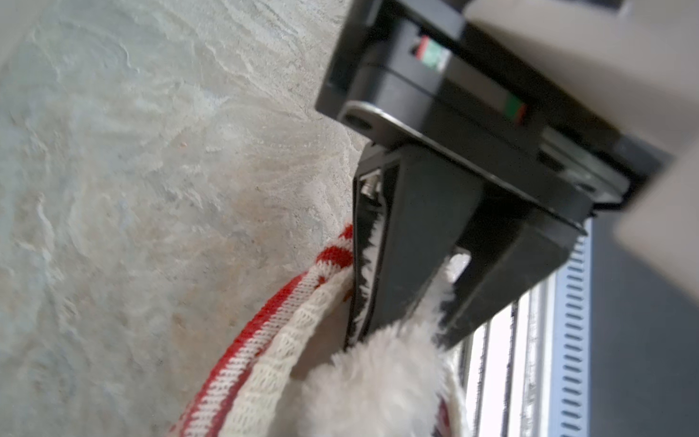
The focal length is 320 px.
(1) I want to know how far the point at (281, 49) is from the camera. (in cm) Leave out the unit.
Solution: 52.3
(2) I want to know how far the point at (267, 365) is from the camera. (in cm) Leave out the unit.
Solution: 9.8
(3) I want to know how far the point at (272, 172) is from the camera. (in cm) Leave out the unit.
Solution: 43.7
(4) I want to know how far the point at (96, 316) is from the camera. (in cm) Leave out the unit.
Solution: 36.5
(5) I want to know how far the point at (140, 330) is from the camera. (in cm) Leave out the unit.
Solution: 35.8
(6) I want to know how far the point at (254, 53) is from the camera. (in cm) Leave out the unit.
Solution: 51.9
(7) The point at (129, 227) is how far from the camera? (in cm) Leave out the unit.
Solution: 40.8
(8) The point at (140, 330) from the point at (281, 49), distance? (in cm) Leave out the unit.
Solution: 41.7
